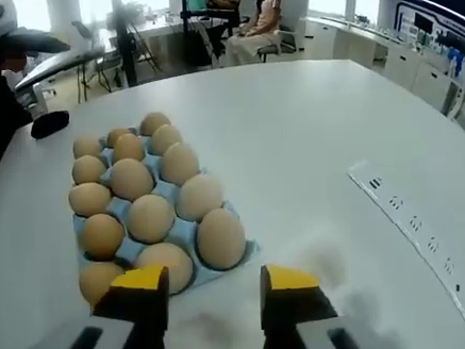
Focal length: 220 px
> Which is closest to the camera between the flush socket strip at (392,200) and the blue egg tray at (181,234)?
The blue egg tray.
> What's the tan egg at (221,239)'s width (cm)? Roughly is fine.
4 centimeters.
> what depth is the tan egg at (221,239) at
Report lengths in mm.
159 millimeters.
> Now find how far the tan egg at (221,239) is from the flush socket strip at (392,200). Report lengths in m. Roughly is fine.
0.23 meters.
